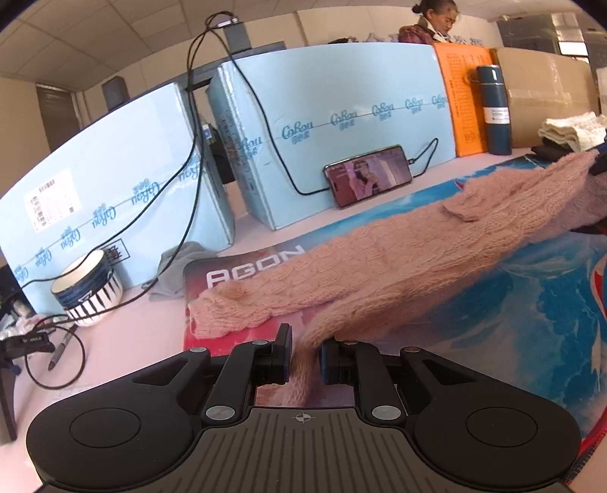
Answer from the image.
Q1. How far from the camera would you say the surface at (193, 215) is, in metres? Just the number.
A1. 0.383

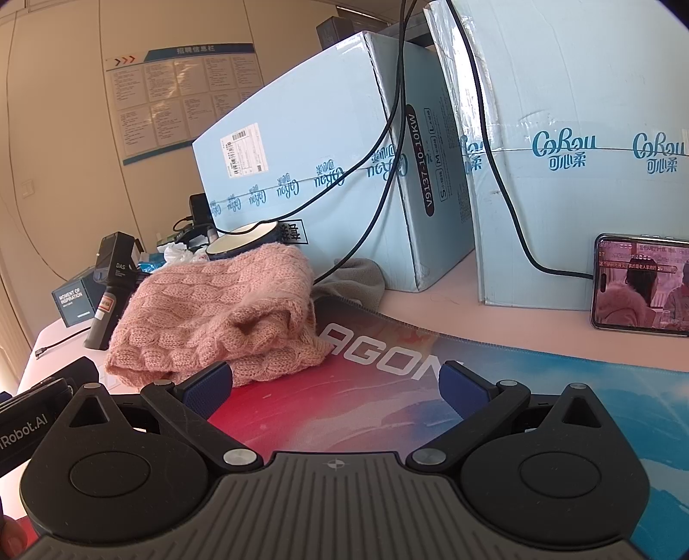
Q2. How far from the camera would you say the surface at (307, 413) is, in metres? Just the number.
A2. 0.205

